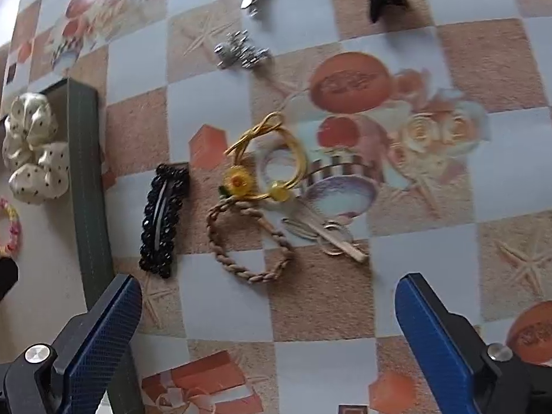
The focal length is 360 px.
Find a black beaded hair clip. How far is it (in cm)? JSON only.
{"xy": [164, 219], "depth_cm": 24.5}
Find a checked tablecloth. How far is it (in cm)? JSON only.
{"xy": [542, 157], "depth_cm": 17.4}
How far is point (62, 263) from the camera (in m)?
0.28
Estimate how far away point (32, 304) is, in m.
0.29
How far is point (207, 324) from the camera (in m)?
0.23
